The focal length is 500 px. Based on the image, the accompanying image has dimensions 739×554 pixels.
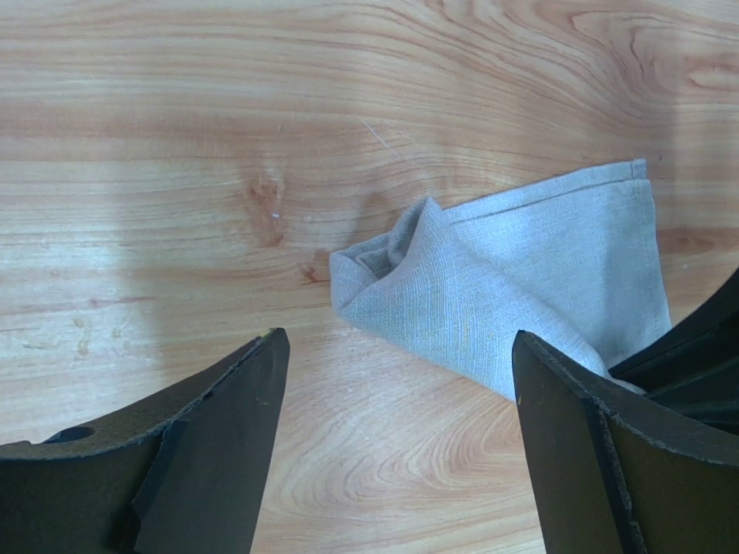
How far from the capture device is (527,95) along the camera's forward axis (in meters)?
0.230

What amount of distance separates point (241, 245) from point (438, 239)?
0.080 m

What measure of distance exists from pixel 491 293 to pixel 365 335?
58mm

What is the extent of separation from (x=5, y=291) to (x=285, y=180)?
101 millimetres

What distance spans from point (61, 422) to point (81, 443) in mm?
131

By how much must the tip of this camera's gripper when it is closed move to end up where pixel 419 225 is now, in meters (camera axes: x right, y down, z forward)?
(0.012, -0.042, 0.062)

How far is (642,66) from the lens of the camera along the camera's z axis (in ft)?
0.826

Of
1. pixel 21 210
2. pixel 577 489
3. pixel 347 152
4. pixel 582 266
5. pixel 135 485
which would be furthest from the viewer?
pixel 582 266

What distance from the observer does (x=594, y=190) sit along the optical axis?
248 millimetres

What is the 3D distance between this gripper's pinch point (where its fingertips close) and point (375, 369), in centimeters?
7.2

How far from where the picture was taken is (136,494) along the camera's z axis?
6.7 cm

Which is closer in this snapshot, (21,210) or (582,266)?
(21,210)

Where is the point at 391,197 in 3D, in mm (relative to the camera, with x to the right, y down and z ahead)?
(10, -34, 213)

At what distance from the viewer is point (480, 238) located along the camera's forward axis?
228 mm

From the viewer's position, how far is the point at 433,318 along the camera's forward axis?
0.674ft

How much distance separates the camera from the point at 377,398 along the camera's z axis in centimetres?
21.9

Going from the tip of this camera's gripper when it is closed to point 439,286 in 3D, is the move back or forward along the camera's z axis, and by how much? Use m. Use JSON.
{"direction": "forward", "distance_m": 0.057}

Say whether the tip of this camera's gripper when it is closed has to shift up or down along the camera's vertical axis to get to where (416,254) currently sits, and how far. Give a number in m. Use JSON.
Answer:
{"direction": "up", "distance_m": 0.030}

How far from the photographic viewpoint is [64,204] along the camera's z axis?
17.5cm

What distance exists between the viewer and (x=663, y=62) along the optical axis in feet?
0.840

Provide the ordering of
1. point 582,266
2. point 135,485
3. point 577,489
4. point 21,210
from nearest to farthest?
point 135,485 → point 577,489 → point 21,210 → point 582,266

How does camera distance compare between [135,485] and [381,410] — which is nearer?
[135,485]

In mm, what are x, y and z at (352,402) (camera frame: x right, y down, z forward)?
(-7, 54, 216)

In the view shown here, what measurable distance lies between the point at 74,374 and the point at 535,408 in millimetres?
156

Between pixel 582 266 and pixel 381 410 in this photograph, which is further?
pixel 582 266

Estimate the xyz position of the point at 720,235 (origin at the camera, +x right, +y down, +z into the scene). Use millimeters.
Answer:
(209, -25, 283)

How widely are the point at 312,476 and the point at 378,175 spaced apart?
13.0 cm
